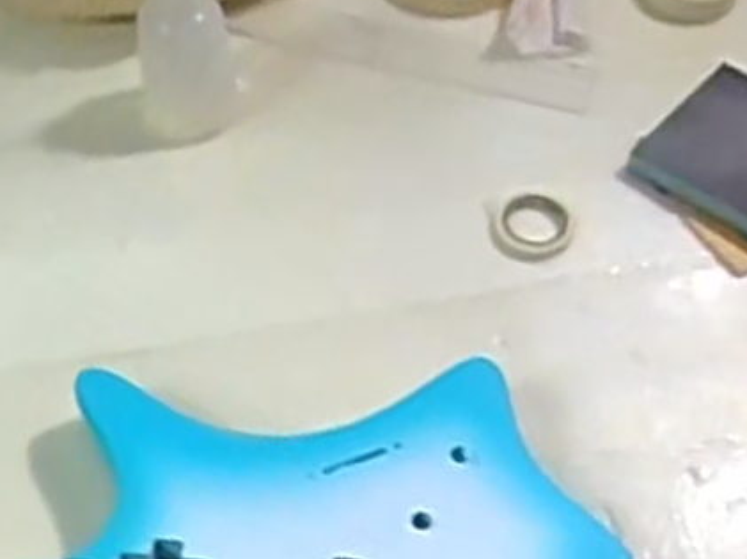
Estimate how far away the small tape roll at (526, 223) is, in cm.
71.4
